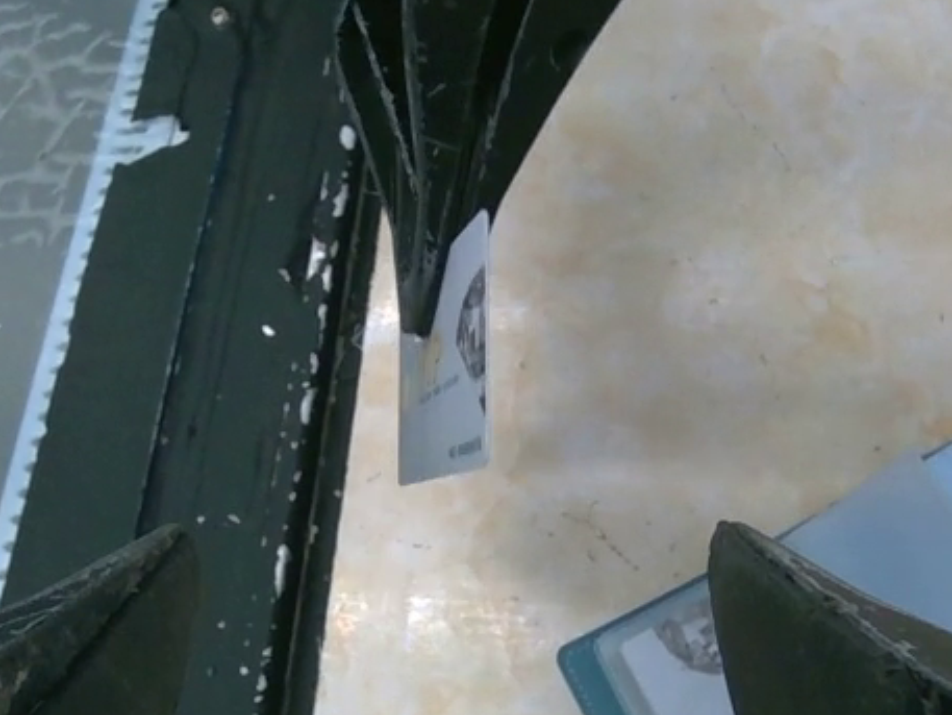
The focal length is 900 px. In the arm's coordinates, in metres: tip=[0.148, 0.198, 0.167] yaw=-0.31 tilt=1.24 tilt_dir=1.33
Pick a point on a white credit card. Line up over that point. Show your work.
White credit card: pixel (442, 380)
Going straight down, the gripper lands at: (558, 654)
Error right in the image ≈ -0.014 m
Error up in the image ≈ 0.052 m
Image right, in the arm's axes = (cos(yaw), sin(yaw)) = (cos(-0.31), sin(-0.31)) = (0.952, -0.305)
Image up, in the arm's axes = (-sin(yaw), cos(yaw)) = (0.305, 0.952)
Move = error right × image right + error up × image up = -0.014 × (0.952, -0.305) + 0.052 × (0.305, 0.952) = (0.003, 0.054) m
Target = tip + move = (0.148, 0.198) + (0.003, 0.054) = (0.151, 0.252) m
Length of the move = √(0.003² + 0.054²) = 0.054 m
Already lined up (within 0.02 m)? 0.054 ≥ 0.02, so no
